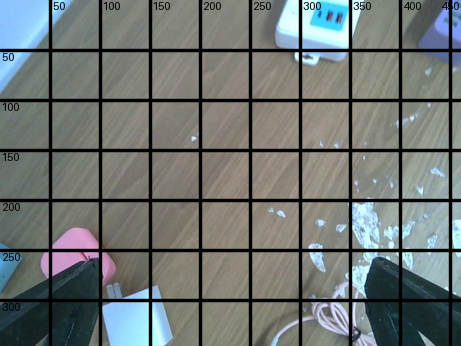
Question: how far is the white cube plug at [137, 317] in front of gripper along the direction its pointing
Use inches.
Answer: About 3.9 inches.

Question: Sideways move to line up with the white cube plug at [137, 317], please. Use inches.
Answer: Left by 3.2 inches.

